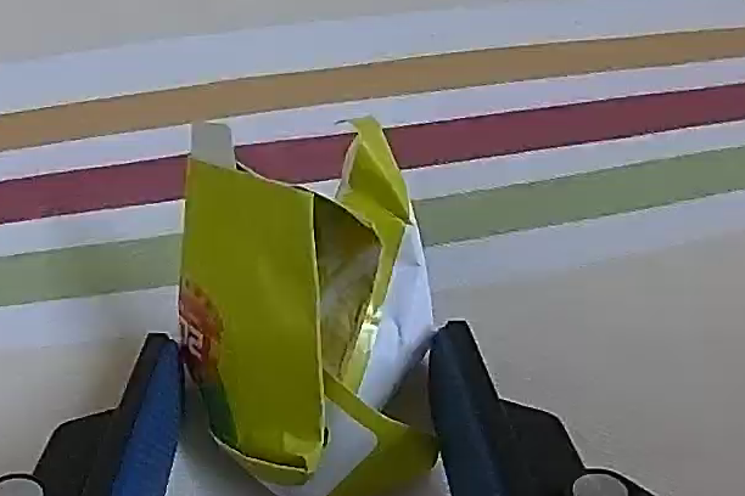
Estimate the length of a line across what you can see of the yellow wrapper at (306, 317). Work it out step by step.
Physical span ≈ 4.0 cm
Edges: (180, 323), (431, 312)
Span in pixels = sqrt((431 - 180)^2 + (323 - 312)^2) = 251 px
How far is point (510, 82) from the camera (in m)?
0.17
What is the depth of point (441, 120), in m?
0.16
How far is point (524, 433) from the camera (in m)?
0.09
